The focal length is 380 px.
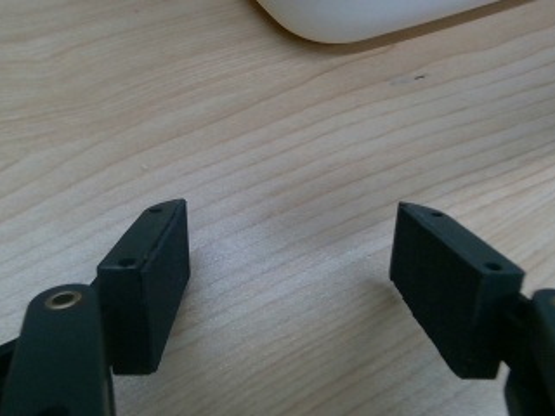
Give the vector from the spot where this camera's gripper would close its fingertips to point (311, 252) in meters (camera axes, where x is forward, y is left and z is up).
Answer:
(0.000, -0.007, -0.006)

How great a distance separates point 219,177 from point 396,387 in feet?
0.260

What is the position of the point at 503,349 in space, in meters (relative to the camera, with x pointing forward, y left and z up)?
(0.070, -0.041, -0.025)

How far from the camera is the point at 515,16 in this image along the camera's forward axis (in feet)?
0.629

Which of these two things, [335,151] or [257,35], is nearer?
[335,151]

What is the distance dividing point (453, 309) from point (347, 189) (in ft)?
0.198

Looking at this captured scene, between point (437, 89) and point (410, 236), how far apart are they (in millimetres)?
96

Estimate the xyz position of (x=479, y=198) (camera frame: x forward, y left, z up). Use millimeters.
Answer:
(131, -68, 3)

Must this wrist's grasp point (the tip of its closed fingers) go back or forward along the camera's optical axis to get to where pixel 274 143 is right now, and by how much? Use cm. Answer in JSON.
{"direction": "forward", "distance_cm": 2.0}

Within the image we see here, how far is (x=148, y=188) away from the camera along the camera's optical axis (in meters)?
0.119

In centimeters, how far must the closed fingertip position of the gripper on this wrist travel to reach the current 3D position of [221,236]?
2.0

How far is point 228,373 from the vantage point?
95 millimetres

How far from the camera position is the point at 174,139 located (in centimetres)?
13.0

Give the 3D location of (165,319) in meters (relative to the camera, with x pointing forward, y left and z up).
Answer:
(0.074, 0.022, -0.022)

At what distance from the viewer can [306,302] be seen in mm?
106

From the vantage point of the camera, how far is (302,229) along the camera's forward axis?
0.386 feet

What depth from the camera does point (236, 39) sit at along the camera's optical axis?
161mm

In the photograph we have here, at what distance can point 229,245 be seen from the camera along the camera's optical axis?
11.3 cm

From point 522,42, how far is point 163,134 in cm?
17.0

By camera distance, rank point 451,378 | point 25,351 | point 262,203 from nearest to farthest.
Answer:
point 25,351
point 451,378
point 262,203

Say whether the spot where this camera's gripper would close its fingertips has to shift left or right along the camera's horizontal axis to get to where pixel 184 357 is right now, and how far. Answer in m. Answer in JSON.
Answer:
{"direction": "left", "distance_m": 0.027}

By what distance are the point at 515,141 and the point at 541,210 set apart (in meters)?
0.031

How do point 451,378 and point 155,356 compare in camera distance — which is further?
point 451,378

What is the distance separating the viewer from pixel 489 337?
0.070m

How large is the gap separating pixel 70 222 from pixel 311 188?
0.076 m

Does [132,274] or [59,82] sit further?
[59,82]

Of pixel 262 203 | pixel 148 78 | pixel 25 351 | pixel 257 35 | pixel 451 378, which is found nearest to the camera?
pixel 25 351
